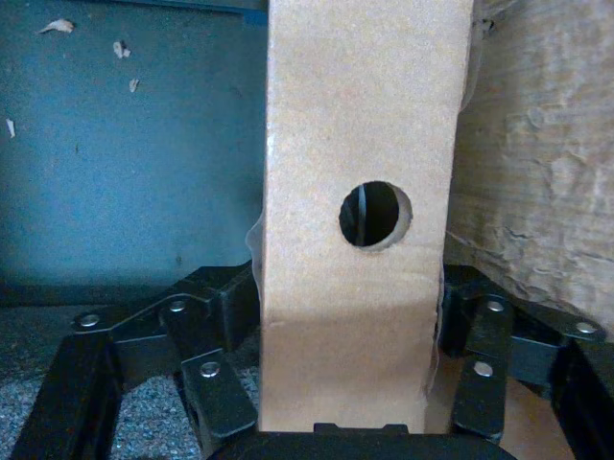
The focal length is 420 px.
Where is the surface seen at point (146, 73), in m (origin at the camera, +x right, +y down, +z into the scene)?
(-0.094, -0.092, 0.247)

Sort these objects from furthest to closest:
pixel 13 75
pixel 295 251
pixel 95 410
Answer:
pixel 13 75
pixel 295 251
pixel 95 410

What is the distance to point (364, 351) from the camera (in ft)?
0.401

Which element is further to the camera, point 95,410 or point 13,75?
point 13,75

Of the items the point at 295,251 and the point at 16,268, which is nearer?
the point at 295,251

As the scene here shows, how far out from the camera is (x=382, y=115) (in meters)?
0.111

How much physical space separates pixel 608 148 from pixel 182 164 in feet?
0.731

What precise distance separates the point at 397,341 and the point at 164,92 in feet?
0.675

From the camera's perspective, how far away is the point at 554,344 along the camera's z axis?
10.0 cm

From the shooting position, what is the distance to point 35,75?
0.779 feet

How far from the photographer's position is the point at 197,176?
0.267 m

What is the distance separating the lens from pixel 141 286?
0.275 m

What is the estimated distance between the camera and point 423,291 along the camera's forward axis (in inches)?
4.78

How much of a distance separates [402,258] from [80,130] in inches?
8.53

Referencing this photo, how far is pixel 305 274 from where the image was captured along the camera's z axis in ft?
0.382

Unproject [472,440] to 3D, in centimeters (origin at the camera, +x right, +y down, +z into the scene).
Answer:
(2.8, 3.6, 7.0)

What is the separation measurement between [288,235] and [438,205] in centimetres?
4.3
